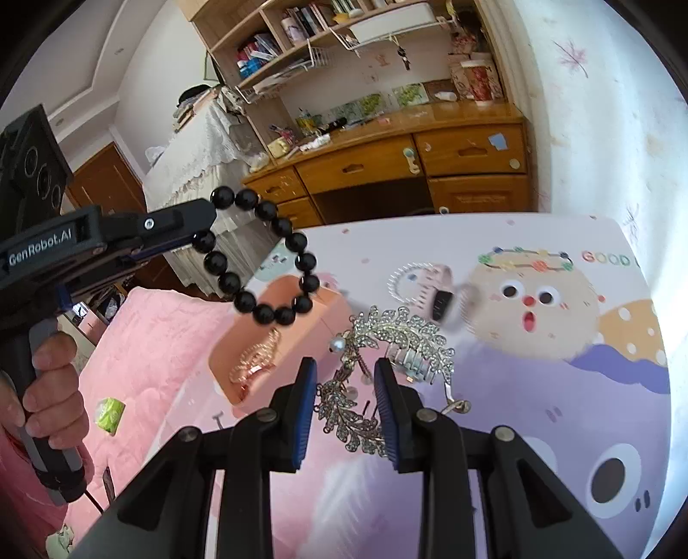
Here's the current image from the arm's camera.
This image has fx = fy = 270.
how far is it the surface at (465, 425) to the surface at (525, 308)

About 0.139m.

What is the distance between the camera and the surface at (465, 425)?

About 0.189m.

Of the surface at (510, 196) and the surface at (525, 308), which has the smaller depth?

The surface at (525, 308).

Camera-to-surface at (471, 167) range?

About 0.659m.

